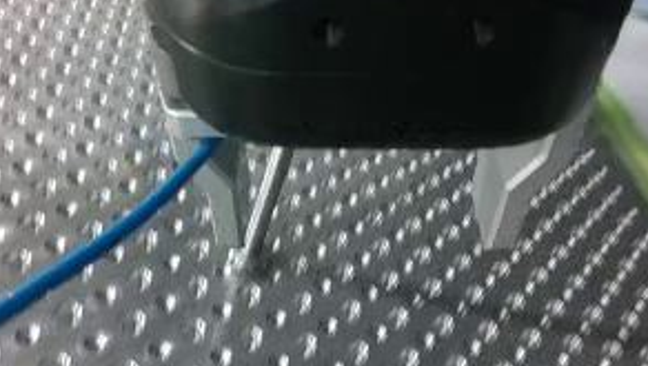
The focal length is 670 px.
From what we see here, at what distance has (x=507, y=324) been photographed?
28.3 centimetres

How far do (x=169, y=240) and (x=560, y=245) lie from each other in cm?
20.0

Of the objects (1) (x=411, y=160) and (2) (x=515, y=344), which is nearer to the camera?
(2) (x=515, y=344)

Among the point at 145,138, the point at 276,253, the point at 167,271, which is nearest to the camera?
the point at 167,271

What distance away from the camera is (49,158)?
27.6 cm

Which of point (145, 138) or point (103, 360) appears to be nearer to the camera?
point (103, 360)

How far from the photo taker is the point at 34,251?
0.23m

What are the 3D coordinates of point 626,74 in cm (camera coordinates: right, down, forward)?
(27.4, -9.8, 61.7)

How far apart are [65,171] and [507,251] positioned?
20.3 centimetres

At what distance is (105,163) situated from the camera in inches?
11.13

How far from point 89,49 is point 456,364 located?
23.9 centimetres

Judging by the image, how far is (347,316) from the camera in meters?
0.26

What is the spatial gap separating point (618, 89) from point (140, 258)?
466mm

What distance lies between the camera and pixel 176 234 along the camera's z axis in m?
0.26

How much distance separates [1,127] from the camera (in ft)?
0.92

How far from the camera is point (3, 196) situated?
0.25 meters

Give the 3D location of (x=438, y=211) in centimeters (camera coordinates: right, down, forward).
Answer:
(5.6, 1.4, 33.2)

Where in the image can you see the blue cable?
(5, 302)
